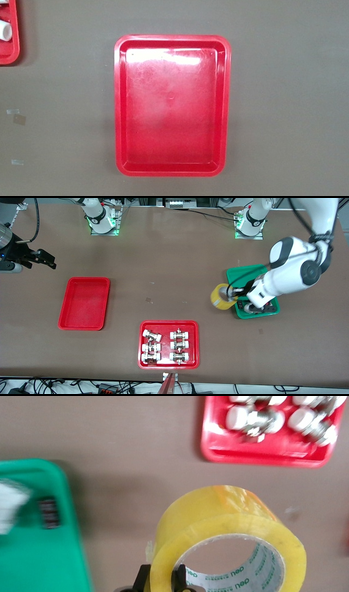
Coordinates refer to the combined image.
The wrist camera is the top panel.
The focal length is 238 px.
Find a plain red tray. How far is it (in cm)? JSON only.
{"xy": [171, 104], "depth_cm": 57.9}
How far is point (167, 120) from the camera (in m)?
0.585
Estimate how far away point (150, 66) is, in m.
0.565
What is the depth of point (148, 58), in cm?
56.2
